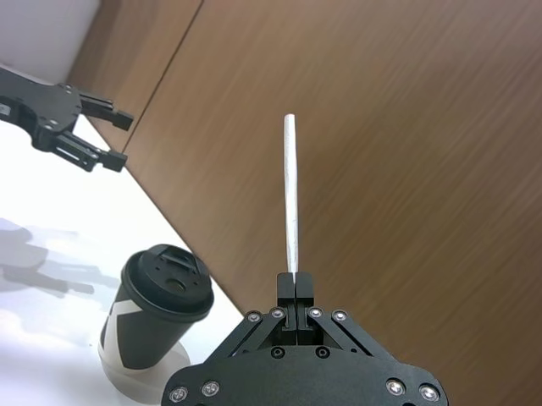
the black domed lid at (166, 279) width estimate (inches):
3.3
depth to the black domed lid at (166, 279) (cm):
29.1
